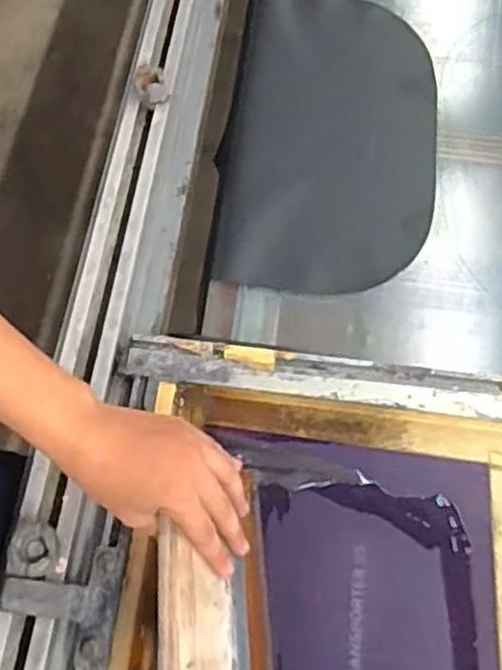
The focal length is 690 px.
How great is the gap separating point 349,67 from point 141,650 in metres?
0.633

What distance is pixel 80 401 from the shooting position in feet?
1.622

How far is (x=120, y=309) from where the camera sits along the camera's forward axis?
673mm

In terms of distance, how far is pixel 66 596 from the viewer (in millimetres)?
578

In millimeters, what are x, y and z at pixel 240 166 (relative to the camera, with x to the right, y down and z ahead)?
(-13, -189, 743)

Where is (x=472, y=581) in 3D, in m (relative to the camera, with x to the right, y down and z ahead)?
(0.168, 0.183, 0.595)

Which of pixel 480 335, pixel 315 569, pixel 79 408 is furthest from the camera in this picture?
pixel 480 335

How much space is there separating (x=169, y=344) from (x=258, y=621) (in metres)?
0.236

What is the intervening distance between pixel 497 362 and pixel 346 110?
0.316 metres

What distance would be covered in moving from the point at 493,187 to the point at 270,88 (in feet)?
0.892

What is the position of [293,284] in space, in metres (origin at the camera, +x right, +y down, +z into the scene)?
(0.041, -0.056, 0.708)

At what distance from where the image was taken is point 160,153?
2.427ft

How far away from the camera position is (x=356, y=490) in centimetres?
62.4

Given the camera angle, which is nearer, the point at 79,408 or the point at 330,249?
the point at 79,408

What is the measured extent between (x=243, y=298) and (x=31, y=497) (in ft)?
0.877

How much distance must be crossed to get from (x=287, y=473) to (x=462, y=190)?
14.08 inches

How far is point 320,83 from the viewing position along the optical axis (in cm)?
78.5

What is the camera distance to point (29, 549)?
0.577 m

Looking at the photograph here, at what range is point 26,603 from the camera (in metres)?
0.568

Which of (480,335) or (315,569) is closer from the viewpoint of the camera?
(315,569)

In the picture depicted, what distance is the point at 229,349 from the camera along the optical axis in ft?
2.140

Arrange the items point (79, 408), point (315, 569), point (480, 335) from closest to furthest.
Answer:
point (79, 408)
point (315, 569)
point (480, 335)
